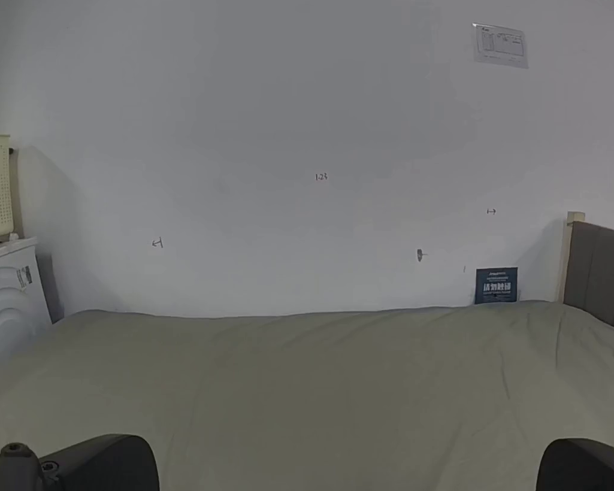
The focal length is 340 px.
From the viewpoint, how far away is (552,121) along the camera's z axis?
3.311ft

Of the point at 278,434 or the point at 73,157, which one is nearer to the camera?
the point at 278,434

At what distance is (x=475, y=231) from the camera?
1.121 meters

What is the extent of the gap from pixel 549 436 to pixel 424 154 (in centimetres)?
93.5

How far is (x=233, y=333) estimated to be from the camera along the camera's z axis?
1022 mm

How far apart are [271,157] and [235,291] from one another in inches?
19.80

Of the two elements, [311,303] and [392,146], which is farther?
[311,303]

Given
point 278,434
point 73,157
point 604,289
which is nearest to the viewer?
point 278,434

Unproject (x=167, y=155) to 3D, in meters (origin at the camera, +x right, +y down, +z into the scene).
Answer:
(-0.525, -0.337, 1.194)

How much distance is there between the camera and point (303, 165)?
3.771 feet

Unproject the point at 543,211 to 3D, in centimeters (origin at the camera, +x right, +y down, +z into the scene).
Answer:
(88.2, -14.6, 107.3)

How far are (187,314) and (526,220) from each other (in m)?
1.353

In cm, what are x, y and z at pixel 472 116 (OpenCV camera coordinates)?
(56.7, -46.9, 105.3)

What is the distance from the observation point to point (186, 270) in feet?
4.126

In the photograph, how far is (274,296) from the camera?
1233 millimetres

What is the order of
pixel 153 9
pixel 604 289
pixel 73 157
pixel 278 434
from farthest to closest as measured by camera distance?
pixel 73 157
pixel 153 9
pixel 604 289
pixel 278 434

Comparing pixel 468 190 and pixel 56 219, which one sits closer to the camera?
pixel 468 190

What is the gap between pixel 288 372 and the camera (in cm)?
77.8

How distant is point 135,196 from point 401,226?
1.008m

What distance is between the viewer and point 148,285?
128.9 centimetres

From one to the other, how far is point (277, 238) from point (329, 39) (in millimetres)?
732

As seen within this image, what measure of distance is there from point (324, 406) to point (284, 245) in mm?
662

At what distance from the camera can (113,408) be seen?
636 mm
